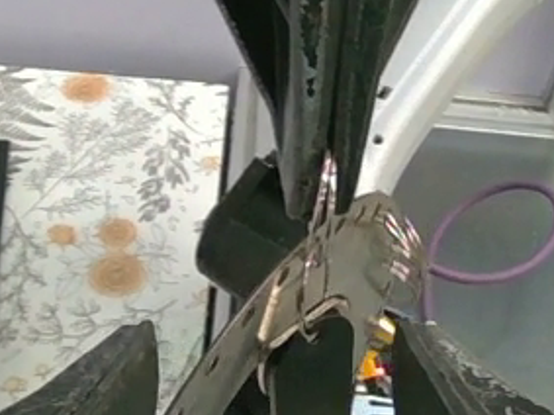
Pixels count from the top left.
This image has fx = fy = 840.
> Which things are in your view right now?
I can see a shiny strip with holes, dark gripper parts, a floral-patterned surface, a white curved frame, a purple cord and some small red and yellow items.
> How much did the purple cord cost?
I can't tell what the purple cord cost from a photo.
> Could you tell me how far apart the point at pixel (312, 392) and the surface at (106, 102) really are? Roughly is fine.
58cm.
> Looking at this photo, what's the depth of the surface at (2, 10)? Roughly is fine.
74cm.
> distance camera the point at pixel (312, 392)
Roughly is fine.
18cm.
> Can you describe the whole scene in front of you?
A shiny, curved strip with holes along it is in the middle of the view, with dark gripper-like parts above it and more dark jaws along the bottom edge. On the left is a pale surface printed with grey leaves and orange flowers. On the right are a white curved frame, a grey surface and a looped purple cord.
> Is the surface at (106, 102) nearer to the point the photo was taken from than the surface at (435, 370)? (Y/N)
N.
